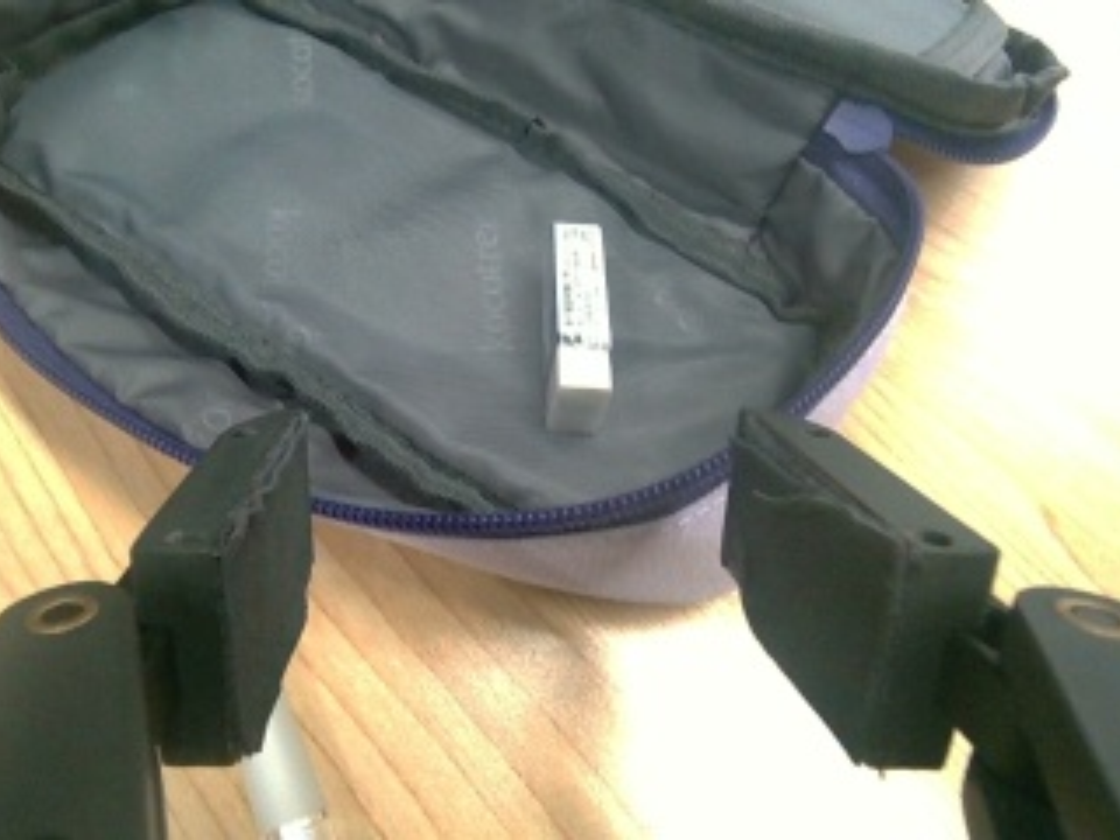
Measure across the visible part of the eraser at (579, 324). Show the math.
True size ≈ 4.5 cm
Endpoints: (579, 225), (579, 432)
Size in pixels = 432 − 225 = 207 px
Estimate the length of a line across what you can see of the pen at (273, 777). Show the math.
True size ≈ 1.2 cm
Endpoints: (245, 787), (311, 765)
Size in pixels = √((311 − 245)² + (787 − 765)²) = 70 px
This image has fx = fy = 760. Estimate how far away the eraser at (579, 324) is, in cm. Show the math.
Depth = focal length × true size ÷ size in pixels = 760 × 4.5 ÷ 207 = 16.5 cm
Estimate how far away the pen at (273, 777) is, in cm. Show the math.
Depth = focal length × true size ÷ size in pixels = 760 × 1.2 ÷ 70 = 13.0 cm
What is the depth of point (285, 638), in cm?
8.4
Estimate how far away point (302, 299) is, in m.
0.170
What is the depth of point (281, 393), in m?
0.156
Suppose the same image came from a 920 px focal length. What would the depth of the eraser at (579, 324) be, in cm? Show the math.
Depth = focal length × true size ÷ size in pixels = 920 × 4.5 ÷ 207 = 20.0 cm
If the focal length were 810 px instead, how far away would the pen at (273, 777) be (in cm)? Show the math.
Depth = focal length × true size ÷ size in pixels = 810 × 1.2 ÷ 70 = 13.9 cm
